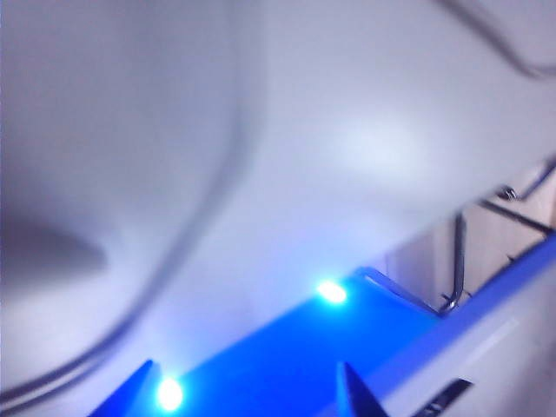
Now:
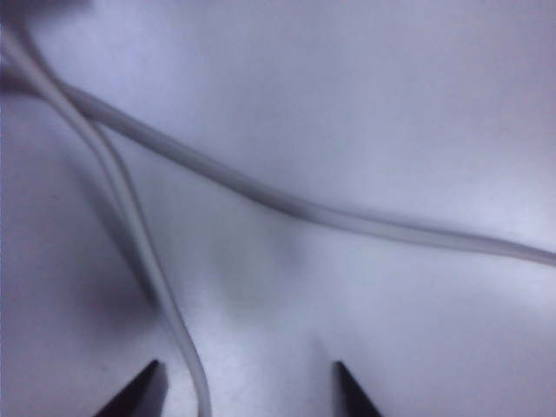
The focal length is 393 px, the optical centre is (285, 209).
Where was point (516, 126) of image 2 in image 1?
out of view
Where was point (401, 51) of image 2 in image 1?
out of view
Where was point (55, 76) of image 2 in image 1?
out of view
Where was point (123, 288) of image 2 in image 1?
out of view
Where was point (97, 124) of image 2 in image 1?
out of view
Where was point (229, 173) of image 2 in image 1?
out of view
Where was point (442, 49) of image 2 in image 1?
out of view
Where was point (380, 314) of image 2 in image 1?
[383, 75]
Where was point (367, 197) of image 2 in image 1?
out of view
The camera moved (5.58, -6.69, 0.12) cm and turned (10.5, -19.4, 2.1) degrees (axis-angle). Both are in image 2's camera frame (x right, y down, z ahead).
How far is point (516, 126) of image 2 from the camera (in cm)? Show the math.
Match in image 1: out of view, so can't triangulate
Estimated depth ≈ 14.8 cm
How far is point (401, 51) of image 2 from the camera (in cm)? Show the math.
Match in image 1: out of view, so can't triangulate
Estimated depth ≈ 13.3 cm
